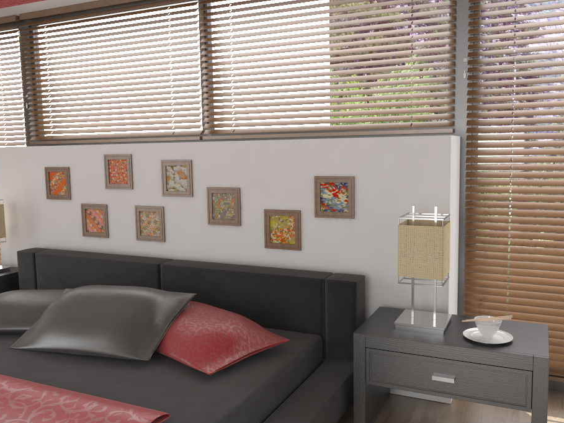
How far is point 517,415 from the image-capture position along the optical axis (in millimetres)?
2365

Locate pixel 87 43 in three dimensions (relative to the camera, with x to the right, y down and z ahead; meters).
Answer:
(-1.25, -1.08, 3.52)

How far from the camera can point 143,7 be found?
11.0 ft

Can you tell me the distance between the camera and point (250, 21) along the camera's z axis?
3.02 metres

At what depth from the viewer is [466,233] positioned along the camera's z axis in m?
2.66

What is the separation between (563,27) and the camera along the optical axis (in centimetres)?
244

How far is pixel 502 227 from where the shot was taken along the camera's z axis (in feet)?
8.49

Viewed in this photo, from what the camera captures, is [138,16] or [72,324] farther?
[138,16]

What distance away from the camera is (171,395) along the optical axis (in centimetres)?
191

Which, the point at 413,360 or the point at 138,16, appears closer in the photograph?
the point at 413,360

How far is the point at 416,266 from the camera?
220cm

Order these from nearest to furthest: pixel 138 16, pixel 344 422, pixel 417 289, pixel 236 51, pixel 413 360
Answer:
pixel 413 360 < pixel 344 422 < pixel 417 289 < pixel 236 51 < pixel 138 16

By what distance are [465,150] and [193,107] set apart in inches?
61.3

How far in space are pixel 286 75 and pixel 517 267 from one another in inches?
59.7

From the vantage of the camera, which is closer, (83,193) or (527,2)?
(527,2)

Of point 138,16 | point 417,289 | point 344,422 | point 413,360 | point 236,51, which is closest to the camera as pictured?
point 413,360

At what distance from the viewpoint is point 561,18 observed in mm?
2443

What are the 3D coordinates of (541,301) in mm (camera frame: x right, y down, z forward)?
(1202, 418, 2558)

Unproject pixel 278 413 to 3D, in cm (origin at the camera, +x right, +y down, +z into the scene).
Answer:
(-1, 74, 203)

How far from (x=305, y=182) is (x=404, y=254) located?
0.68 meters

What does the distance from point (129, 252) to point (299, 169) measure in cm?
119

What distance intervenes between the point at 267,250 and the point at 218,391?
990 millimetres

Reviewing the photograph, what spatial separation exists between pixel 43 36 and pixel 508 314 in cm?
334
